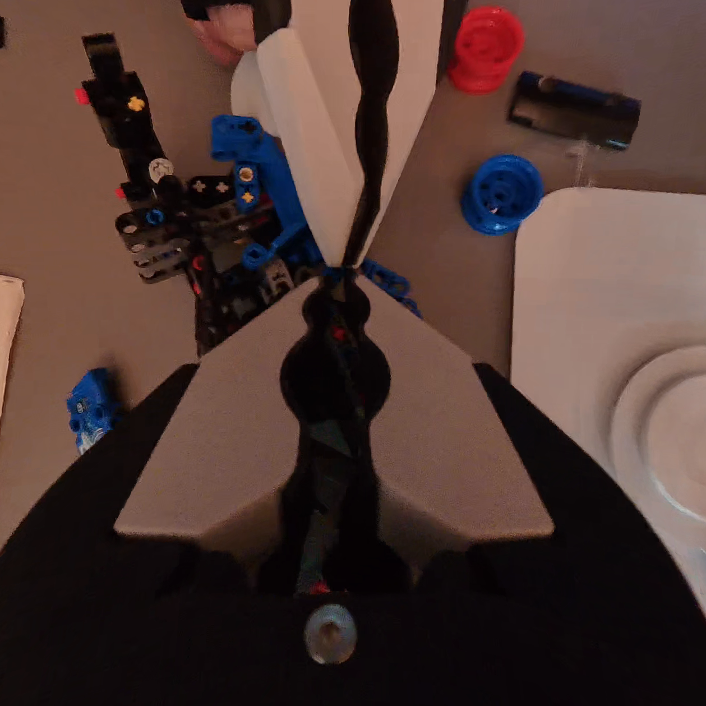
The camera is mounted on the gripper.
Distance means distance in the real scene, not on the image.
Between the spot at pixel (417, 145) and the spot at pixel (243, 245), the distance is 0.112 m.
Along the optical axis, the spot at pixel (633, 436) is offset behind the spot at pixel (243, 245) by 0.049 m.
Measured from the camera, the spot at pixel (704, 588) is 0.205 m away.
Measured in 3D, the distance from the spot at pixel (498, 144) to the spot at pixel (704, 588) is 0.215 m.
Measured from the camera, the spot at pixel (498, 144) is 0.215 m away.
The actual distance between the spot at pixel (633, 436) and the spot at pixel (651, 109) is close to 0.156 m.
The camera's distance to the spot at pixel (417, 145) comes out to 0.214 m.
